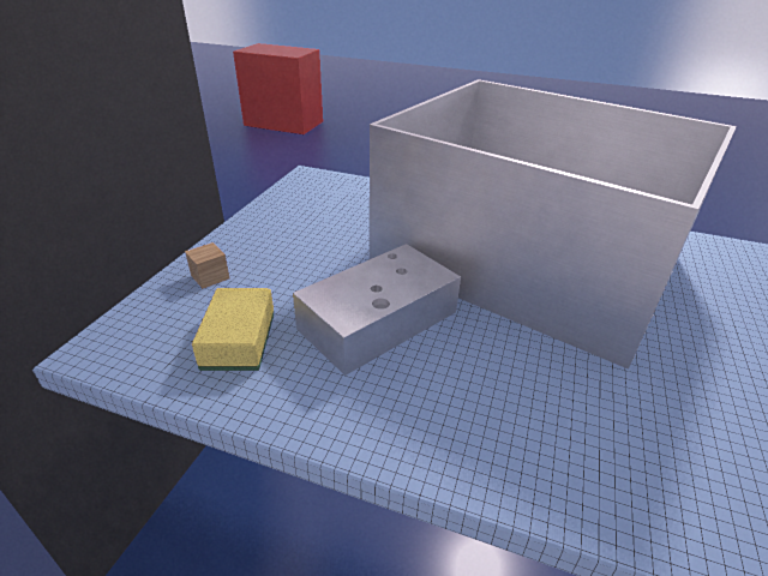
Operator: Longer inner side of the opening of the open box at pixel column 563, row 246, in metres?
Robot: 0.33 meters
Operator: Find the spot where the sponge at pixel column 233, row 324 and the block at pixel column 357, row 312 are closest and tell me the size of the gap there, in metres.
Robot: 0.03 meters
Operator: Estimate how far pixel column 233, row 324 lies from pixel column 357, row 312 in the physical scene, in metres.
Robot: 0.13 meters
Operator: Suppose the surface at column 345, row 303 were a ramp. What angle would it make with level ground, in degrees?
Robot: 0°
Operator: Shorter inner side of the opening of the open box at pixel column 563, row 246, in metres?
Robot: 0.26 meters
